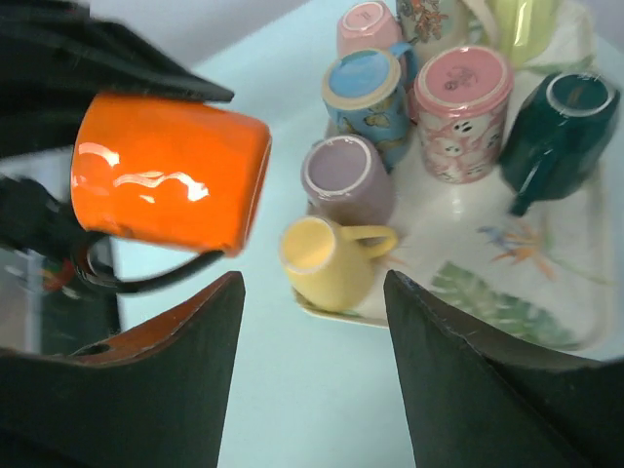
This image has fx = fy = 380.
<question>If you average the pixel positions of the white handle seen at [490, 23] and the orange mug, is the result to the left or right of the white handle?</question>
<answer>left</answer>
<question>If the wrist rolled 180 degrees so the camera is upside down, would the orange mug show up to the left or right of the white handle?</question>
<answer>right</answer>
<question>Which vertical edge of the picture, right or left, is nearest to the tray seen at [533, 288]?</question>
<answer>right</answer>
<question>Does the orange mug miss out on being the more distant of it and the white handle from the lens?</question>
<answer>yes</answer>
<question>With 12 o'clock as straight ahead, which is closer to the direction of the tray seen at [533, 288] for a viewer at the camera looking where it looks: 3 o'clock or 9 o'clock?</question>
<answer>3 o'clock</answer>
